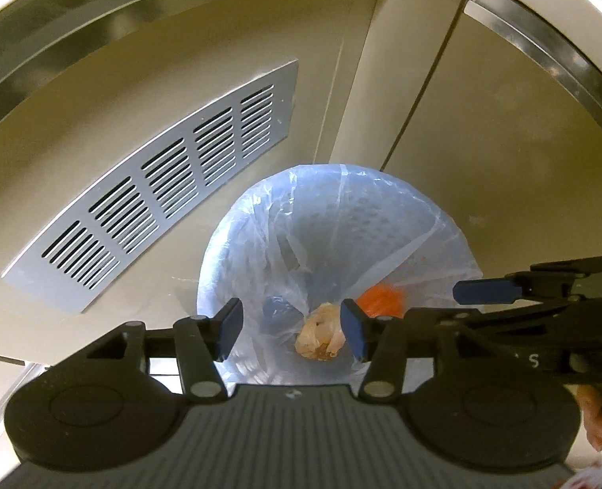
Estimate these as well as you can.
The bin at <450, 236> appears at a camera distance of 10 in.
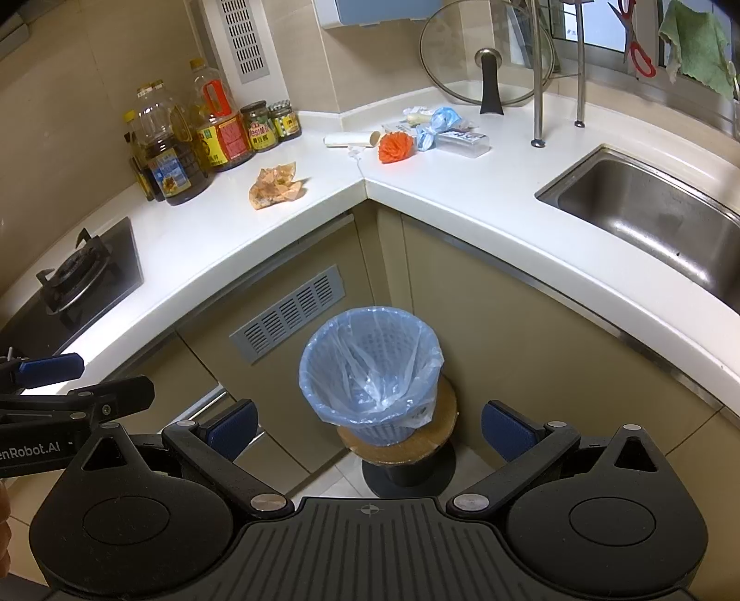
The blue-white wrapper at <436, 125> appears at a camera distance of 21 in.
